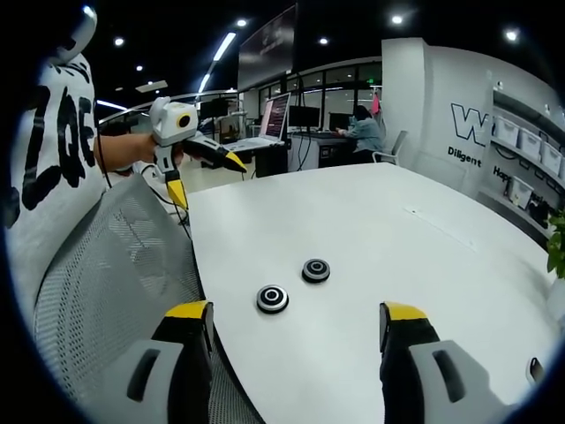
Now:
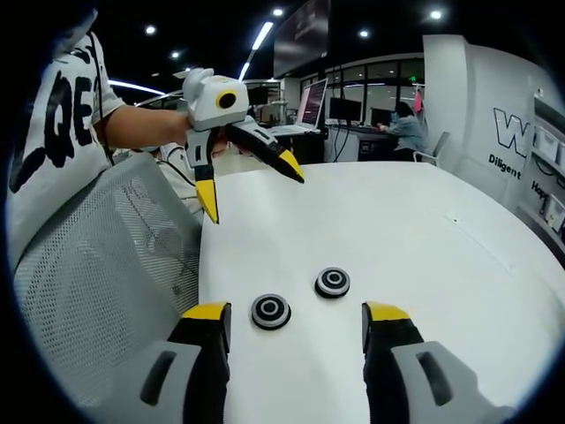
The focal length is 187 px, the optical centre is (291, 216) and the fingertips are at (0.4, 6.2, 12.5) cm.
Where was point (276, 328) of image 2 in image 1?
[279, 311]
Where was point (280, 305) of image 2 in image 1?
[279, 292]
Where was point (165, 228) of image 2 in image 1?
[155, 244]
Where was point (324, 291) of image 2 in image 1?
[310, 277]
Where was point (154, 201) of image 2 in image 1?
[149, 219]
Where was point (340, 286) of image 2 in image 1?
[322, 272]
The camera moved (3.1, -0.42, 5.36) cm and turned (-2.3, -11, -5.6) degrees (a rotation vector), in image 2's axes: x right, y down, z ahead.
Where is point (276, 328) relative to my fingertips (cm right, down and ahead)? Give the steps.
Same point in image 1: (279, 311)
Lens distortion: noticeable, but triangulation still works here
Without the rotation = (279, 311) rotated by (2.3, 11, 5.6) degrees = (306, 302)
Shift in x = 306 - 276 = 30 px
Pixels from centre = 306 - 291 = 15 px
Depth = (focal length × move right - pixels from centre × move ahead) / shift = (187 × 3.1 - 15 × 5.36) / 30 = (579.7 - 80.4) / 30 = 499.3 / 30 = 16.6 cm
Right of the camera ≈ -1.5 cm
Down from the camera ≈ 11.4 cm
From the fingertips = (right, down, depth) - fingertips = (-1.5, 11.4, 16.6) - (0.4, 6.2, 12.5) = (-1.9, 5.2, 4.1) cm
Between the fingers? no
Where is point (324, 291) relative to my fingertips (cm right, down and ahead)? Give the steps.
Same point in image 1: (310, 277)
Lens distortion: too large to triangulate
Depth ≈ 20.8 cm
Right of the camera ≈ 4.0 cm
Down from the camera ≈ 9.0 cm
From the fingertips = (right, down, depth) - fingertips = (4.0, 9.0, 20.8) - (0.4, 6.2, 12.5) = (3.6, 2.8, 8.3) cm
Between the fingers? no
